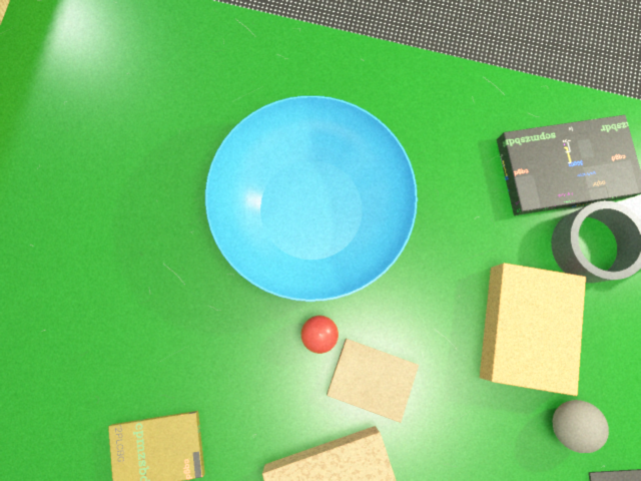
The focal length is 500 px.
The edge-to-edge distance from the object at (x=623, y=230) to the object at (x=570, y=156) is 6 mm.
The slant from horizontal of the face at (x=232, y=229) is 48°.
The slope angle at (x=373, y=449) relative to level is 0°.
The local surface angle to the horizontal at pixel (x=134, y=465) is 0°.
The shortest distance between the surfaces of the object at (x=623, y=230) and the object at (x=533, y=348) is 6 mm.
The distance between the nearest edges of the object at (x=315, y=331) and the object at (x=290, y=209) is 28 mm.
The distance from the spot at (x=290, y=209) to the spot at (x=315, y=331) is 157 mm.
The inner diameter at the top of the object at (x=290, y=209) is 233 mm.
